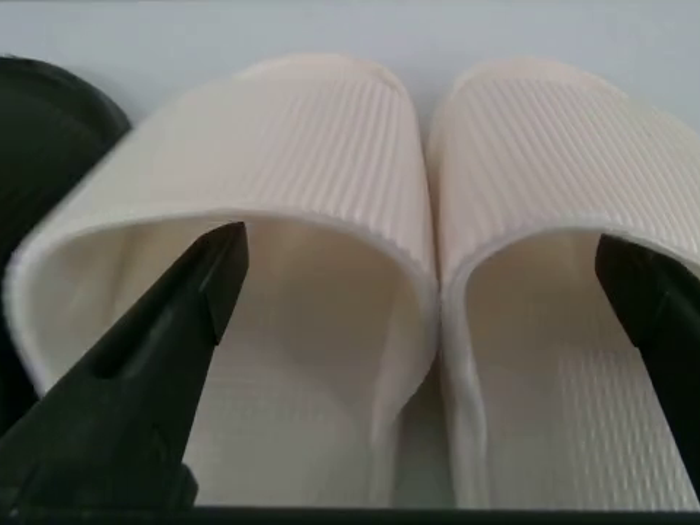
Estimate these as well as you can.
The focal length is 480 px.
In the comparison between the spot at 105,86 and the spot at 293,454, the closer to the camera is the spot at 293,454.
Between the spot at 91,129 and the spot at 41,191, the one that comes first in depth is the spot at 41,191.
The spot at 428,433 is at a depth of 15.3 cm.
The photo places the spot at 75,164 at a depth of 13.6 cm.
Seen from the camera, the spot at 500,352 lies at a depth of 14.8 cm.
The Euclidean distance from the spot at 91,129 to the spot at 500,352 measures 14.2 cm.
